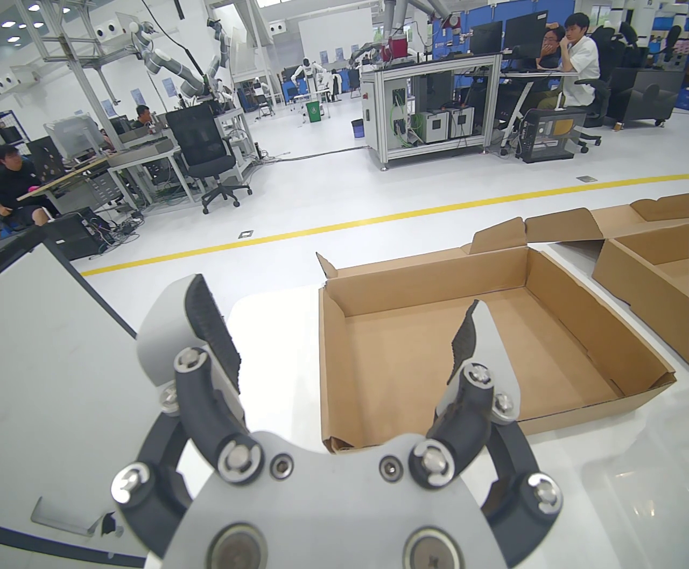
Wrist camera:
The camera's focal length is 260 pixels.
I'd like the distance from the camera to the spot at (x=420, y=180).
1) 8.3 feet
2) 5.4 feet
1)
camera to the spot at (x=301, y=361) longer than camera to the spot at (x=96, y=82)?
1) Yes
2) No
2)
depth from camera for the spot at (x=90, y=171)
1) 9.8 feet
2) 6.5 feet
1)
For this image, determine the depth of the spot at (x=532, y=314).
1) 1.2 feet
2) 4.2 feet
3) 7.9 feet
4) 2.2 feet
1)
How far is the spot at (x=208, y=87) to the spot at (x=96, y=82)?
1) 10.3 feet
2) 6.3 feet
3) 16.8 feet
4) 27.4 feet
2)
